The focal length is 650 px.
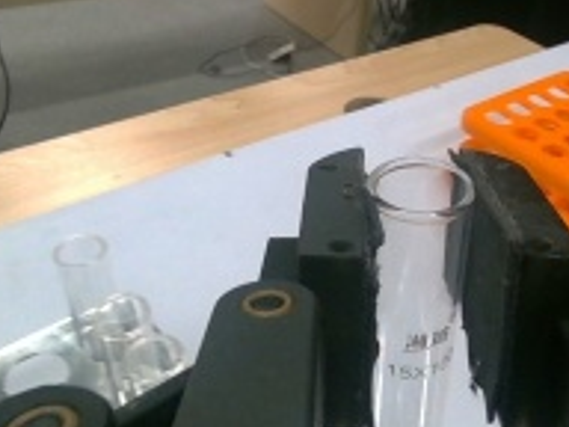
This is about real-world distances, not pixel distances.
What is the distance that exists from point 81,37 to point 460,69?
170.7 centimetres

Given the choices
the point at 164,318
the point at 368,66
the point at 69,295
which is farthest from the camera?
the point at 368,66

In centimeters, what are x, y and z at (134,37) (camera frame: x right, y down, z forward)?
(-46.7, -55.8, 206.7)

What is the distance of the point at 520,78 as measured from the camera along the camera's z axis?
0.54 m

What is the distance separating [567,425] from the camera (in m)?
0.08

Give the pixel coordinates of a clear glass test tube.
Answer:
[410,360]

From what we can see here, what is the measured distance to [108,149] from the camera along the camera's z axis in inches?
18.22

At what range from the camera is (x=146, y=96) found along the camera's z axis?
1788 mm

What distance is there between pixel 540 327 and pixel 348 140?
0.38 metres

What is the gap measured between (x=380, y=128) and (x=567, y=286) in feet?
1.31

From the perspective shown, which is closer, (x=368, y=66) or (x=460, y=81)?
(x=460, y=81)

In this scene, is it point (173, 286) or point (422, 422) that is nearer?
point (422, 422)

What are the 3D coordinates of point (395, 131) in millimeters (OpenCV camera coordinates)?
(82, -60, 466)

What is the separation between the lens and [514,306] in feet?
0.25

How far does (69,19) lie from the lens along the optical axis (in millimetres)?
2145

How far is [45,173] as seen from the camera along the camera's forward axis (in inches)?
17.21

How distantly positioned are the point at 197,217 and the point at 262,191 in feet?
0.15

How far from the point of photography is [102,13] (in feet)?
7.23
